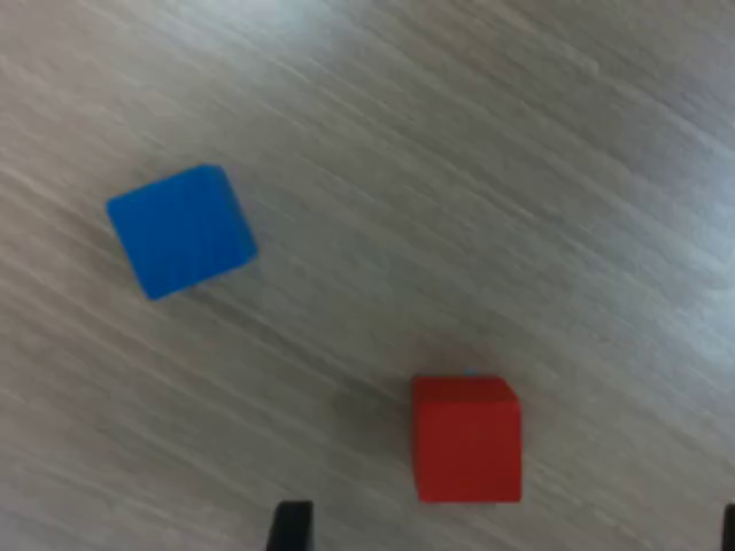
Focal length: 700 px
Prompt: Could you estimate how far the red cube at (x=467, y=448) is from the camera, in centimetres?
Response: 17.1 centimetres

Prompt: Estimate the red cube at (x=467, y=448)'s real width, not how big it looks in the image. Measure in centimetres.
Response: 2.6 centimetres

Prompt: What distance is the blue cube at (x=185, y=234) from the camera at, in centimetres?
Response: 16.3 centimetres

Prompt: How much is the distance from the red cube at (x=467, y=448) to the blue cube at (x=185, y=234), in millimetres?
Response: 84 millimetres

